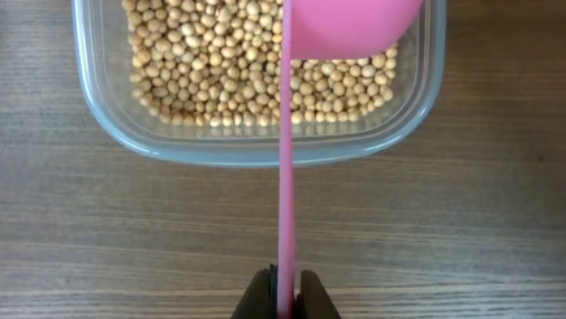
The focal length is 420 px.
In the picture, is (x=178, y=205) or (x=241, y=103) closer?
(x=241, y=103)

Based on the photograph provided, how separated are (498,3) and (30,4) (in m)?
0.28

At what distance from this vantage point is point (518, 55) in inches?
10.04

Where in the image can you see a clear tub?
(115, 111)

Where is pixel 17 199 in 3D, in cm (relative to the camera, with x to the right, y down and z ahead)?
(-16.8, 2.5, 26.9)

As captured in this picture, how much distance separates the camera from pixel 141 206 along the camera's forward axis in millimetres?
271

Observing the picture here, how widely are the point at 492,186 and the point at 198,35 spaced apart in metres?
0.20

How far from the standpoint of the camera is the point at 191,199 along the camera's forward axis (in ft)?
0.89

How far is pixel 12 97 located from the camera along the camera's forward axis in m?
0.26

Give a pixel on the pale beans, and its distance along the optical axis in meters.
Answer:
(206, 46), 0.223 meters

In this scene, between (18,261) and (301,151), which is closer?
(301,151)

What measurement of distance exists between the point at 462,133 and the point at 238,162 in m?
0.15

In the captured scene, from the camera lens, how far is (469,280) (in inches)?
11.22

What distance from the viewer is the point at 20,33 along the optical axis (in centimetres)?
24.8

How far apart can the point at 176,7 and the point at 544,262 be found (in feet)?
0.93

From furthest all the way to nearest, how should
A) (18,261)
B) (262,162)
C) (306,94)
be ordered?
(18,261) > (306,94) > (262,162)

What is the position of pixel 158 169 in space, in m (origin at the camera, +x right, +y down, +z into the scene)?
(-0.078, 0.006, 0.267)

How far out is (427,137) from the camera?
265 mm

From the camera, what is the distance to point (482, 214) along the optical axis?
0.904ft
